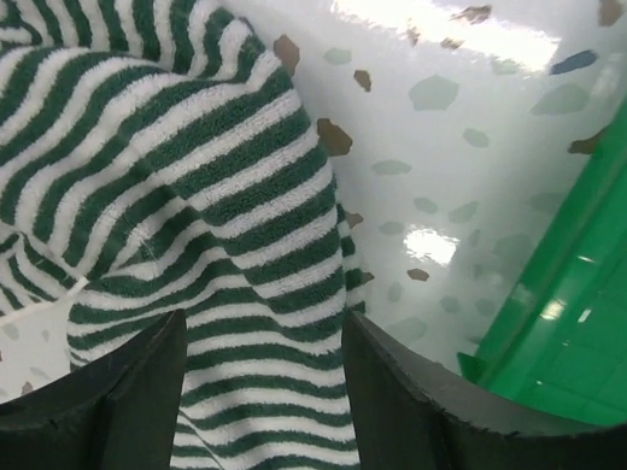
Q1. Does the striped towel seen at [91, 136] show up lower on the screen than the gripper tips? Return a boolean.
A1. false

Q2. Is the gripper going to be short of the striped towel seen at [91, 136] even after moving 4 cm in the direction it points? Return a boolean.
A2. true

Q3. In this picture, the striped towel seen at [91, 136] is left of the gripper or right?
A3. left

